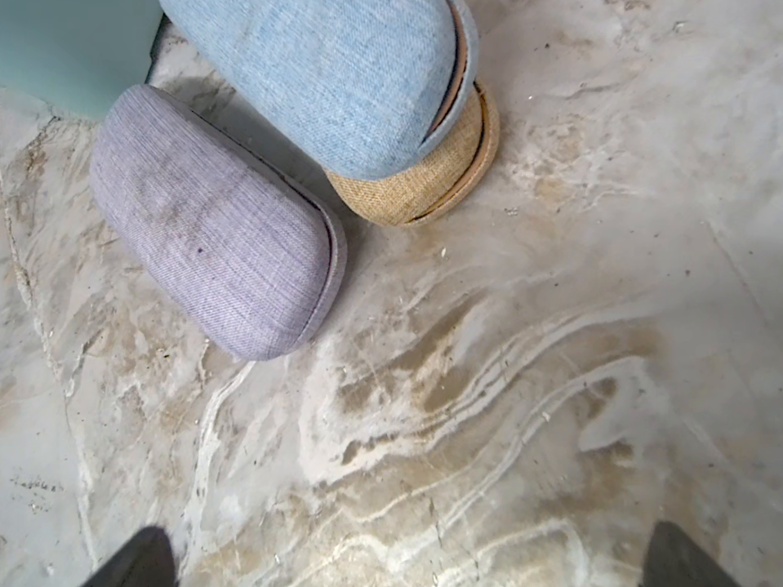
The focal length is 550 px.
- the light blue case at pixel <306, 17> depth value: 162 millimeters
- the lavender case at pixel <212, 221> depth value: 204 millimeters
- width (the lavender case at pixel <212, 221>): 60 millimeters
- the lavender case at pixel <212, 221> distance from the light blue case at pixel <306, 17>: 81 millimeters
